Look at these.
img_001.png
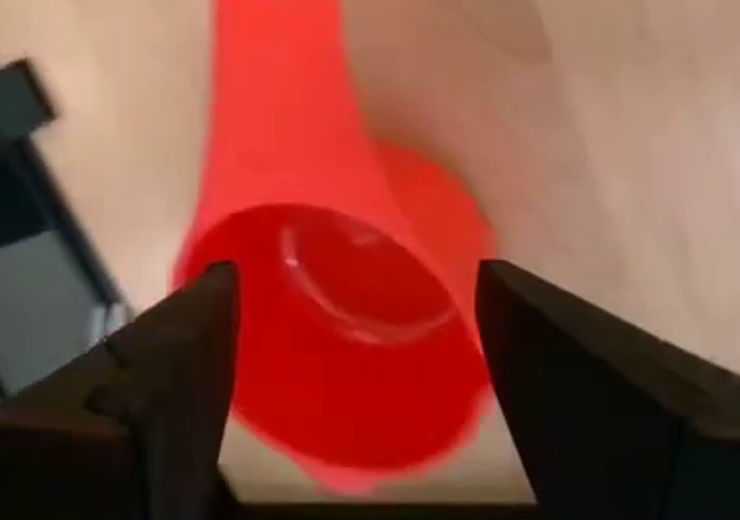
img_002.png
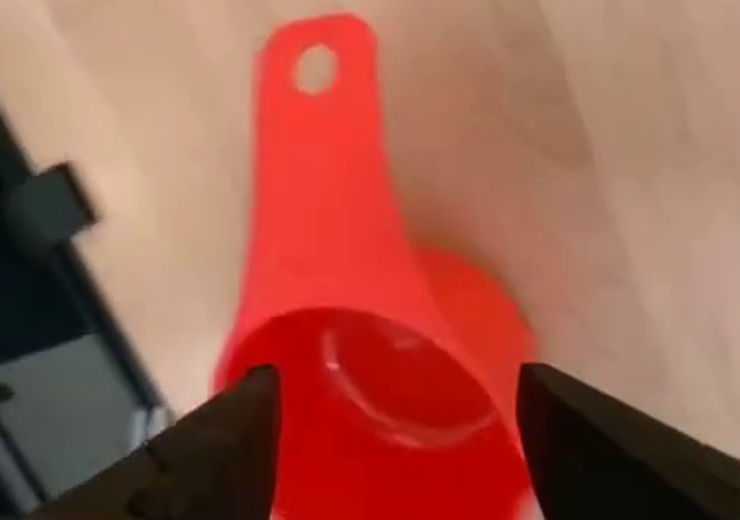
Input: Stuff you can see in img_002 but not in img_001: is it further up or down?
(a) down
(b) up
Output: (b)
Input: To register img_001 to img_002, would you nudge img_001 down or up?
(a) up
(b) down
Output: (b)
